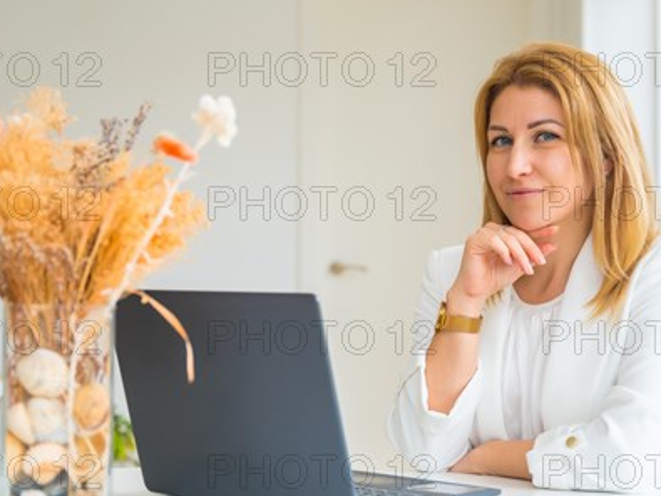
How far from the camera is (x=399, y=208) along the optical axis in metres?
5.05

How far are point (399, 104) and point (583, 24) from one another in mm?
980

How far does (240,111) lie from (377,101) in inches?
21.1

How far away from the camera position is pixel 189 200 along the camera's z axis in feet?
4.06

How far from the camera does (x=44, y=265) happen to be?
115 centimetres

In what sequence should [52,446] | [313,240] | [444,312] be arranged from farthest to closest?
[313,240]
[444,312]
[52,446]

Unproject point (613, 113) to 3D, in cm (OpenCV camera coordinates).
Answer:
(43, -20, 195)

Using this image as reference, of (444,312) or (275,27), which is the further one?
(275,27)

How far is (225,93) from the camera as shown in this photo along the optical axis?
5.06m

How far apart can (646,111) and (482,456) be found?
274 cm

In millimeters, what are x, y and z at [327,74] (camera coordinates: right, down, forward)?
(-13, -674, 5047)

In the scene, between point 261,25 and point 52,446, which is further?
point 261,25

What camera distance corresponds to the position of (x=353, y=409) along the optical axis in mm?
5061

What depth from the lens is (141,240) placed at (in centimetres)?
119

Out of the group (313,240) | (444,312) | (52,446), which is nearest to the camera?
(52,446)

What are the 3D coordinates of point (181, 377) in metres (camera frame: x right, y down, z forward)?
(-0.16, 0.14, 1.40)

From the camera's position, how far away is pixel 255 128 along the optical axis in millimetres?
5016

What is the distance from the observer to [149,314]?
1.41 metres

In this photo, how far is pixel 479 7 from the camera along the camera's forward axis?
506 cm

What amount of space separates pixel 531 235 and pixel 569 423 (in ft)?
1.06

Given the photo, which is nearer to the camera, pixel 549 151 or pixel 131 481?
pixel 131 481

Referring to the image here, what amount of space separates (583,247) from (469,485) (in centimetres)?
52

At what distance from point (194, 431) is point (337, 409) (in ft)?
0.74
